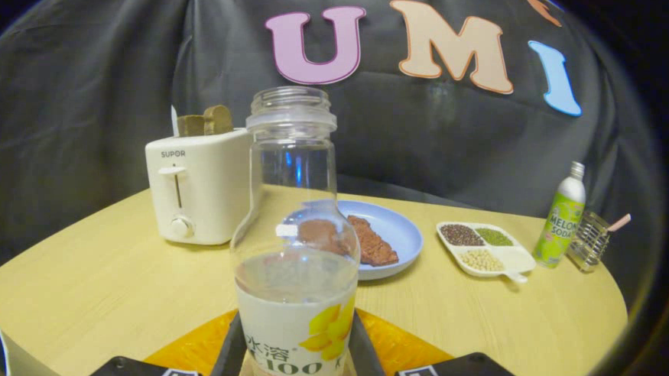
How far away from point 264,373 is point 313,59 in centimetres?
76.8

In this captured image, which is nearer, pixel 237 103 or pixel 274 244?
pixel 274 244

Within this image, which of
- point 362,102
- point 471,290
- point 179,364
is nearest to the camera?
point 179,364

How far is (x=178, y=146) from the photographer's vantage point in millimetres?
271

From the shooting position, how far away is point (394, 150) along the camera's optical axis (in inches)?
26.50

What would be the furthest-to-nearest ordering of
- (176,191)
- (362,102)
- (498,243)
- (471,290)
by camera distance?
(362,102)
(498,243)
(176,191)
(471,290)

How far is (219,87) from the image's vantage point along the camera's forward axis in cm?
72.6

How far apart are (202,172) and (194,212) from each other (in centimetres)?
6.4

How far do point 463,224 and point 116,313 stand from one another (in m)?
0.53

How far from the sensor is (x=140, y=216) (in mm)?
387

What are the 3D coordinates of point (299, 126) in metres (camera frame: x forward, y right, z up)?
(0.095, -0.013, 0.028)

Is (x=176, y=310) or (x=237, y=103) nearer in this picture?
(x=176, y=310)

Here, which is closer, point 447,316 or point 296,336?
point 296,336

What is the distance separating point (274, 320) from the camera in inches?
3.38

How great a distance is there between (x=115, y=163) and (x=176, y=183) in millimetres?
547

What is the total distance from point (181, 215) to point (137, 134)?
1.986 ft

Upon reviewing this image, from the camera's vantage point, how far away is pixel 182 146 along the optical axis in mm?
271

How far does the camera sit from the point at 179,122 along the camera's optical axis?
1.068 ft

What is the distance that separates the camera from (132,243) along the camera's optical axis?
0.29 meters

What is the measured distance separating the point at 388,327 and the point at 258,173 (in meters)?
0.11

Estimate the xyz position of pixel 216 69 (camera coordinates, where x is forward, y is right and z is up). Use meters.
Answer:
(0.706, -0.381, 0.485)

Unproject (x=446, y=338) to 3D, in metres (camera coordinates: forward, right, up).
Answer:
(0.177, 0.112, -0.154)

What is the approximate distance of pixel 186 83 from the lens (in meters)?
0.74
